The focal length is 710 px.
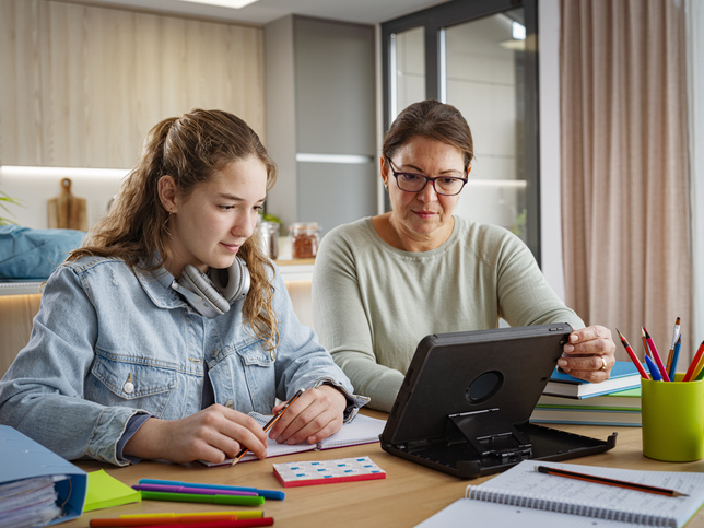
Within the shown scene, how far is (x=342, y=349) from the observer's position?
1507 mm

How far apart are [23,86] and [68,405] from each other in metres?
3.42

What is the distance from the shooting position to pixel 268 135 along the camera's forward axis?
4.73 metres

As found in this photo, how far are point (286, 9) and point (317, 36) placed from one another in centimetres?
31

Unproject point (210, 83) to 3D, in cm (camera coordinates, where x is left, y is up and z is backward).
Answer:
(90, 114, -449)

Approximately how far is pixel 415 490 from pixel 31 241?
1.68 metres

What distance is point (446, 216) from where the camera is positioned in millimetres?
1652

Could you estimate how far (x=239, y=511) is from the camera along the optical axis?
0.78 metres

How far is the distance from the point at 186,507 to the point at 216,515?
0.22 ft

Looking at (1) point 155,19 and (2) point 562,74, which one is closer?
(2) point 562,74

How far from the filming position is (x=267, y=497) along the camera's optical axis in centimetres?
84

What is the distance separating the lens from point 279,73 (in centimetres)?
457

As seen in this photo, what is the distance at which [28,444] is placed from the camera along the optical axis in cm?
85

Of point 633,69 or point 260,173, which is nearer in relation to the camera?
point 260,173

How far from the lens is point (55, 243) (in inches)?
84.6

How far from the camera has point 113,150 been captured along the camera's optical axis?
4178 millimetres

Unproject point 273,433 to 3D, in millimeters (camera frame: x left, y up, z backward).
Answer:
(121, -263, -1100)

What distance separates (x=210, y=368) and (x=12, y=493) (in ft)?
1.78

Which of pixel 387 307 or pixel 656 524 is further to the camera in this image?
pixel 387 307

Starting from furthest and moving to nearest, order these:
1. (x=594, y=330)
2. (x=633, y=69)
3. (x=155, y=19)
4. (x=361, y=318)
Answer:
(x=155, y=19)
(x=633, y=69)
(x=361, y=318)
(x=594, y=330)

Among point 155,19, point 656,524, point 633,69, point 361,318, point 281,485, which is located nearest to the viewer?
point 656,524

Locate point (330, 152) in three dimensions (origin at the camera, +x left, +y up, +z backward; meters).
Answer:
(0.14, 0.73, -4.64)

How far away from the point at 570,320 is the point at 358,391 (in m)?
0.48
